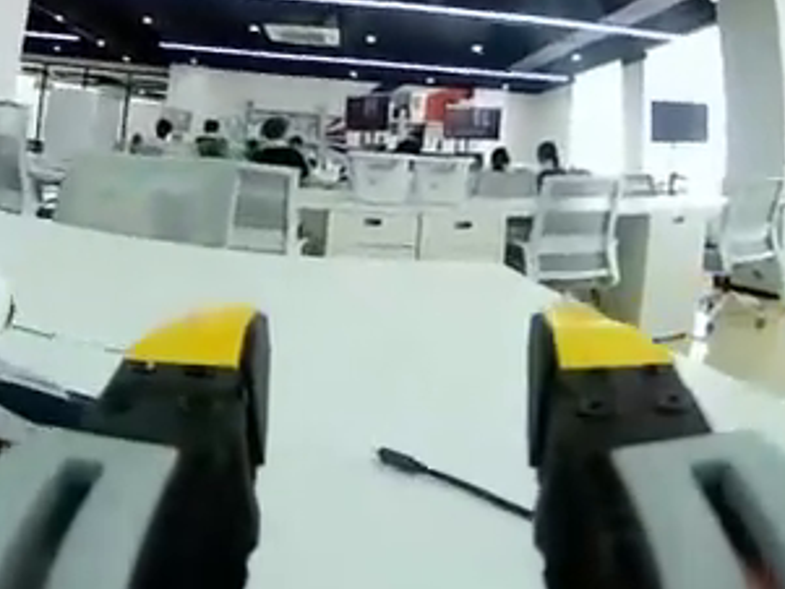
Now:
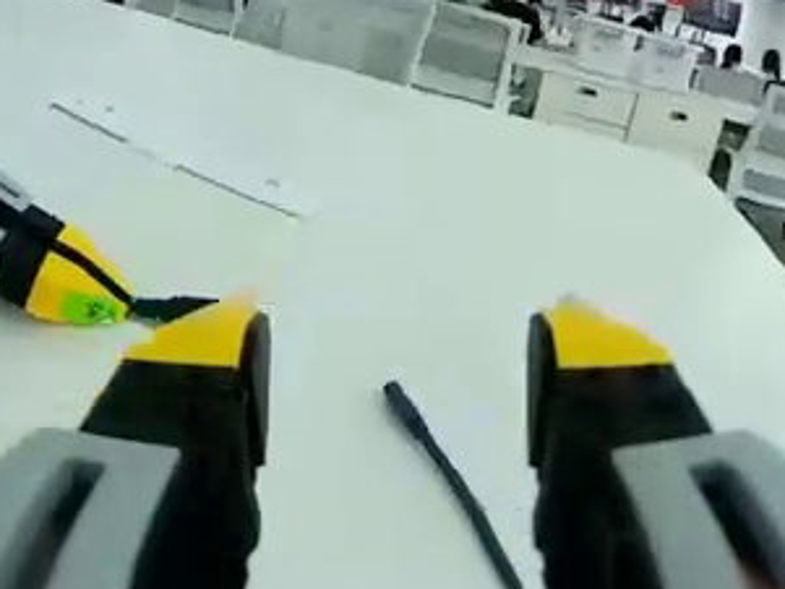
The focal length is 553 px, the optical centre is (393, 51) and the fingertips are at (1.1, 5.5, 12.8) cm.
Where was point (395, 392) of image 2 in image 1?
[394, 451]
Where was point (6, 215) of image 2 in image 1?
[55, 407]
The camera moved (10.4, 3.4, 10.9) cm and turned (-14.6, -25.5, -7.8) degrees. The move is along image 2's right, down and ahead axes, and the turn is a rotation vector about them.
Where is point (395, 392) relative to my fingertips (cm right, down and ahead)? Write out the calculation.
In image 1: (394, 451)
Lens distortion: too large to triangulate
Depth by eye ≈ 20.9 cm
Right of the camera ≈ 0.1 cm
Down from the camera ≈ 14.9 cm
From the fingertips = (right, down, depth) - fingertips = (0.1, 14.9, 20.9) - (1.1, 5.5, 12.8) = (-1.0, 9.4, 8.1) cm
Is that point where the fingertips would close? no
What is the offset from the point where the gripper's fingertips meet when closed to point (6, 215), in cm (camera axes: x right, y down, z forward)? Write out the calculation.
In image 1: (55, 407)
Lens distortion: significant, but it mostly cancels in the depth
Without the rotation = (55, 407) rotated by (14.6, 25.5, 7.8) degrees = (328, 175)
Disparity in x = 328 - 6 = 322 px
Pixels from centre = 328 - 393 = -65 px
Depth = (focal length · move right - pixels from centre · move ahead) / disparity = (553 · 10.4 - (-65) · 10.9) / 322 = (5751.2 - (-708.5)) / 322 = 6459.7 / 322 = 20.1 cm
Right of the camera ≈ -17.8 cm
Down from the camera ≈ 7.5 cm
From the fingertips = (right, down, depth) - fingertips = (-17.8, 7.5, 20.1) - (1.1, 5.5, 12.8) = (-18.9, 2.0, 7.3) cm
Is that point where the fingertips would close? no
